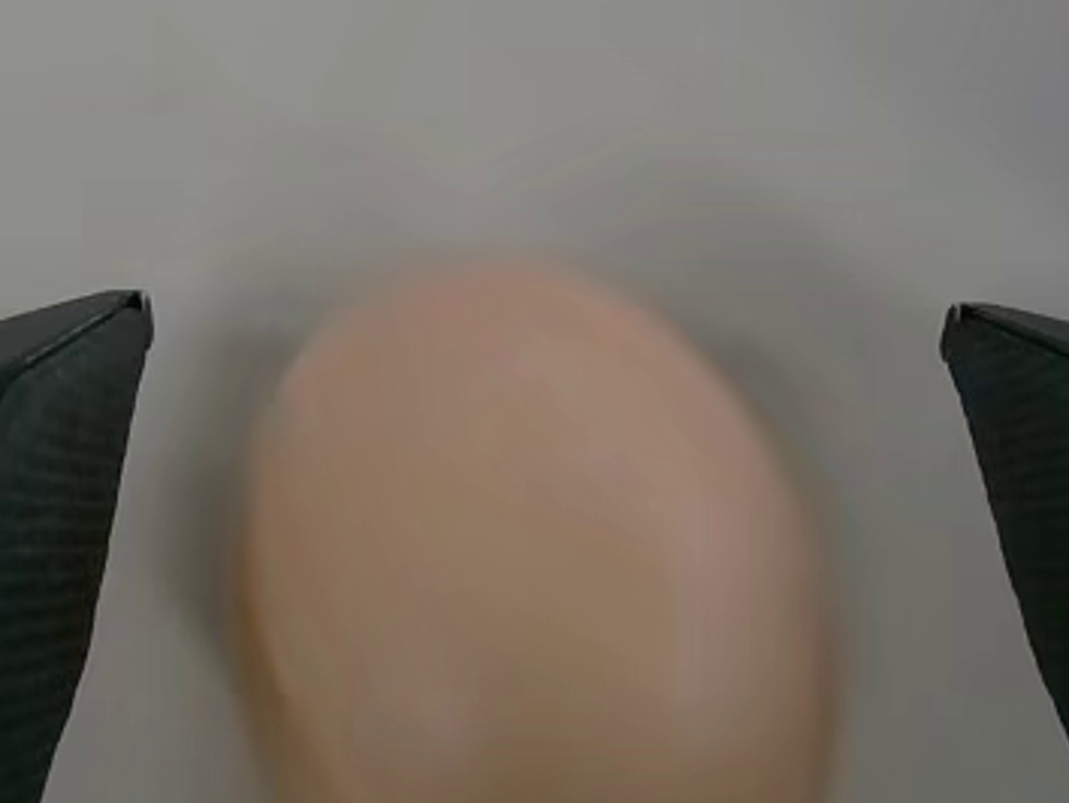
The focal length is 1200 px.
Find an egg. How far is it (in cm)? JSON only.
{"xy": [539, 653], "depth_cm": 7.7}
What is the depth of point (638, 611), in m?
0.079
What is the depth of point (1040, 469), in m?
0.085
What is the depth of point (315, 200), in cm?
12.3
